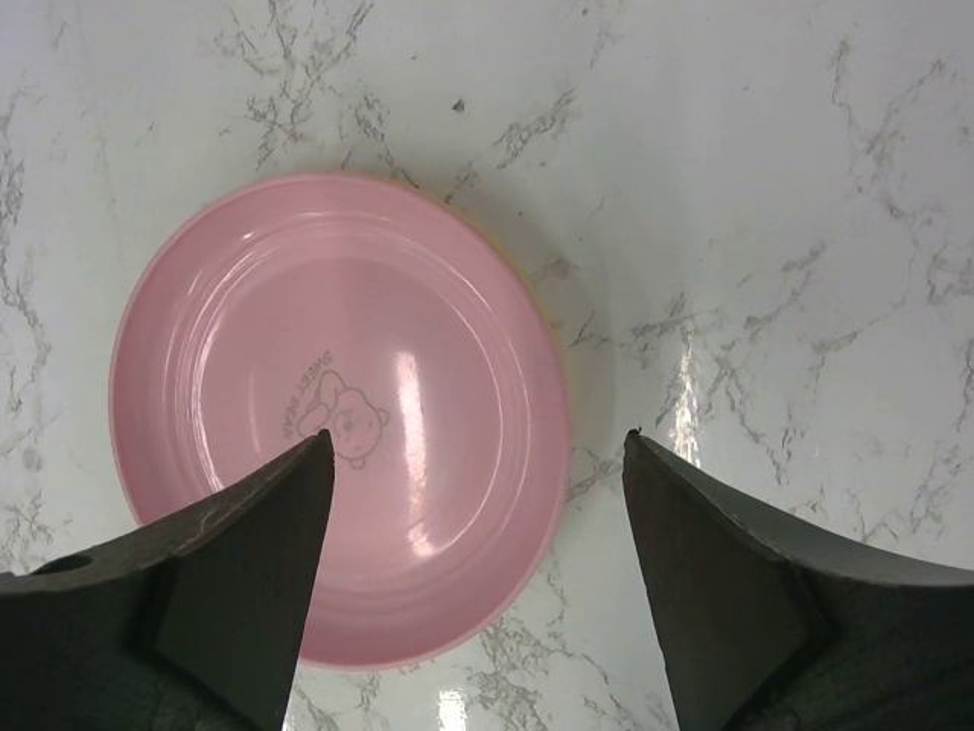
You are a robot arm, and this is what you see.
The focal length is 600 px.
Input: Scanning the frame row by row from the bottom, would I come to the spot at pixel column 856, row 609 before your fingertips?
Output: yes
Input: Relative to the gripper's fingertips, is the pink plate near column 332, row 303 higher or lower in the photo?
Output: higher
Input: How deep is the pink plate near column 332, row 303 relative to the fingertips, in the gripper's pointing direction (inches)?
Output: 4.0 inches
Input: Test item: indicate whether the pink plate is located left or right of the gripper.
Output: left
